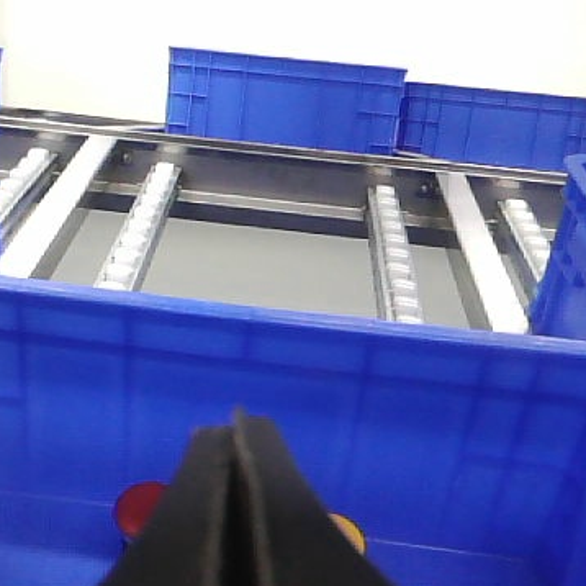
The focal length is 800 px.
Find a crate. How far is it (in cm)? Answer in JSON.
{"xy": [225, 94], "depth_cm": 137.0}
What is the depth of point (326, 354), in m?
0.45
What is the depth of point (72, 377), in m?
0.48
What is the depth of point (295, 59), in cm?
135.2
